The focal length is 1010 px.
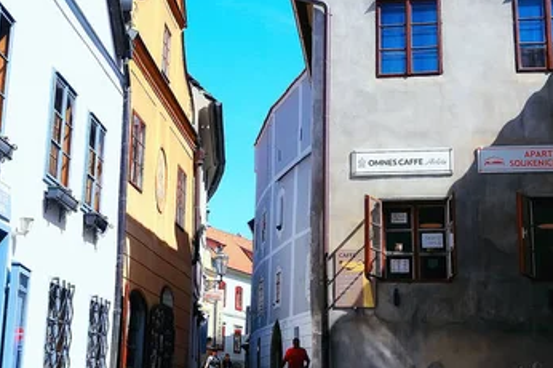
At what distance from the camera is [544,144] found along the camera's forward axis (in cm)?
1483

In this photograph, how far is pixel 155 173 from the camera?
19.7 meters

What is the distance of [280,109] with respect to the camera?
39938mm

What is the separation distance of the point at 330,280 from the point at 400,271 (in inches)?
40.2

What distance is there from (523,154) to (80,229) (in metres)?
6.55

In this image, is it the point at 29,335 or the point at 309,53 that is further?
the point at 309,53

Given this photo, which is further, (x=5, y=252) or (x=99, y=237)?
(x=99, y=237)

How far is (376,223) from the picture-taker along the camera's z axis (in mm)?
14694

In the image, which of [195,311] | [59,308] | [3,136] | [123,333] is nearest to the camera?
[3,136]

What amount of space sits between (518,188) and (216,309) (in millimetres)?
49834

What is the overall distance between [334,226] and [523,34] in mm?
4078

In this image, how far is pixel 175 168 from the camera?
71.6 ft

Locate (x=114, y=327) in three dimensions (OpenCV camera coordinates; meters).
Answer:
(-2.68, 2.37, 16.60)

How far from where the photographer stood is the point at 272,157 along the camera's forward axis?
41369mm

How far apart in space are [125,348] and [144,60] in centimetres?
539

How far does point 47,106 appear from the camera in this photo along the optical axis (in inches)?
506

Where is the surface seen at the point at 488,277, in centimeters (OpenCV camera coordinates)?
(299, 132, 1444)

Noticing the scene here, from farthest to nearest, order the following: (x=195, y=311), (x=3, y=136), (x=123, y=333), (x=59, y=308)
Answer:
(x=195, y=311) → (x=123, y=333) → (x=59, y=308) → (x=3, y=136)

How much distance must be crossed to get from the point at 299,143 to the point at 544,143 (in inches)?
829

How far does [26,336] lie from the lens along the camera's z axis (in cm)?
1225

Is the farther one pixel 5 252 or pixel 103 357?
pixel 103 357

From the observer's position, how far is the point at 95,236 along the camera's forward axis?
609 inches

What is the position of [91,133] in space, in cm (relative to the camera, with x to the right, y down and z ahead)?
(-286, -78, 1548)
